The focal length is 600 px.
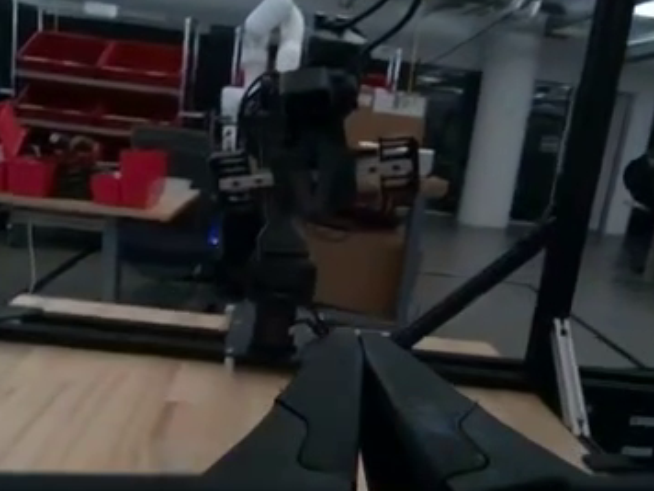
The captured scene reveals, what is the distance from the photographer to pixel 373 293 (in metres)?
2.775

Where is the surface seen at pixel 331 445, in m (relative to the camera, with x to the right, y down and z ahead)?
(0.000, 0.022, 0.065)

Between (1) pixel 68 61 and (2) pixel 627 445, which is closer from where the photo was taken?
(2) pixel 627 445

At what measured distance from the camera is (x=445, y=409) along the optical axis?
7.5 centimetres

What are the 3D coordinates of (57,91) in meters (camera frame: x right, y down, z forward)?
(-2.166, -1.239, 4.738)

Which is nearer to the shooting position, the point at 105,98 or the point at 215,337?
the point at 215,337

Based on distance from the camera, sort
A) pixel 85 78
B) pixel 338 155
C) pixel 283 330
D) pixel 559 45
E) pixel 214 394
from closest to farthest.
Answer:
1. pixel 338 155
2. pixel 214 394
3. pixel 283 330
4. pixel 85 78
5. pixel 559 45

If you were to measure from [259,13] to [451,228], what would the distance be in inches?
146.66

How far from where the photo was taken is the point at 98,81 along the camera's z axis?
470.9 centimetres

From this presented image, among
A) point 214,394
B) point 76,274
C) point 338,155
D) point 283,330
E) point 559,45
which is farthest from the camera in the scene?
point 559,45

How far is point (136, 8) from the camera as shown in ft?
16.516

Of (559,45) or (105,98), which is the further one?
(559,45)

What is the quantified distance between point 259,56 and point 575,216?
1.935 meters

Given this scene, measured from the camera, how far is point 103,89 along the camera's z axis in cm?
476.6

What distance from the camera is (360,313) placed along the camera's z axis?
2794 millimetres

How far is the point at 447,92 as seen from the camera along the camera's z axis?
5.582 m

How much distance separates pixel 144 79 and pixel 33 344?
14.504 feet

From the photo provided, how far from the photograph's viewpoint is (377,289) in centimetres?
277.1

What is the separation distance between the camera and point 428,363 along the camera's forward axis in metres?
0.851

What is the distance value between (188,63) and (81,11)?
1.026m

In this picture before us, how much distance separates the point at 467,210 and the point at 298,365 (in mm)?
5213

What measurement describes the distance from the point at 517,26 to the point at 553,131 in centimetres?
103.1

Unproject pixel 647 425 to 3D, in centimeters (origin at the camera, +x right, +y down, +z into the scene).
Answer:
(45.5, 25.6, 84.4)
